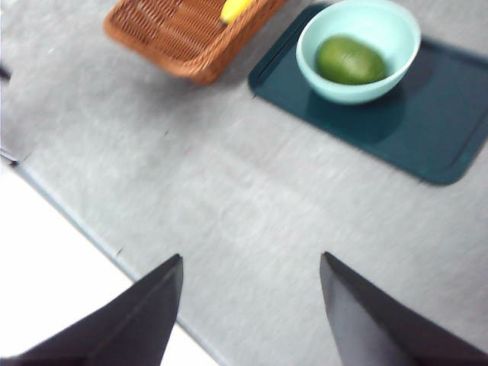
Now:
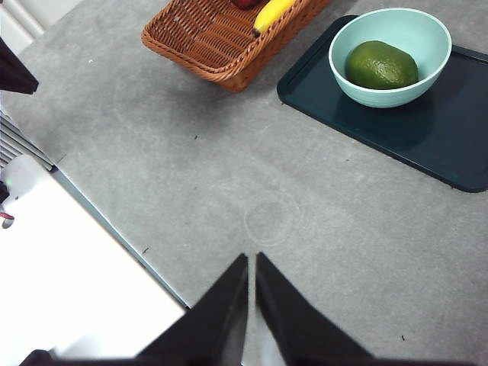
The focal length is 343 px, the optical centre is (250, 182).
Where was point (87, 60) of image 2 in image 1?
[47, 49]
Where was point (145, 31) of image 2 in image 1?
[107, 20]
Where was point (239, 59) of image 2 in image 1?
[207, 52]
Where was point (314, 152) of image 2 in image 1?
[286, 147]
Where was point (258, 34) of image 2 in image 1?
[226, 24]
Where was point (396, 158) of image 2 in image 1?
[366, 153]
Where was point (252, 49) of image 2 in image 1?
[220, 42]
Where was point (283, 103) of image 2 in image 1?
[254, 96]
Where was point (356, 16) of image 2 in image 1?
[325, 6]
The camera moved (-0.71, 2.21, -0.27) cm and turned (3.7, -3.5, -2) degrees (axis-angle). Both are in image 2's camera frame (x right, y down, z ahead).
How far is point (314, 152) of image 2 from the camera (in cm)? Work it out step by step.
In image 1: (286, 147)
Lens distortion: small
Corrected for the turn = (286, 147) rotated by (-3.7, 3.5, 2) degrees = (308, 171)
Parallax in y = 171 - 152 = 19 px
Pixels from centre = 171 - 182 = -11 px
Depth = (focal length × move down - pixels from centre × move ahead) / parallax = (343 × 2.21 - (-11) × (-0.27)) / 19 = (758.03 - 2.97) / 19 = 755.06 / 19 = 39.7 cm
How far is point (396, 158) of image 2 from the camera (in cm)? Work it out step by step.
In image 1: (366, 153)
Lens distortion: small
Corrected for the turn = (366, 153) rotated by (-3.7, 3.5, 2) degrees = (390, 179)
Parallax in y = 179 - 158 = 21 px
Pixels from centre = 179 - 182 = -3 px
Depth = (focal length × move down - pixels from centre × move ahead) / parallax = (343 × 2.21 - (-3) × (-0.27)) / 21 = (758.03 - 0.81) / 21 = 757.22 / 21 = 36.1 cm
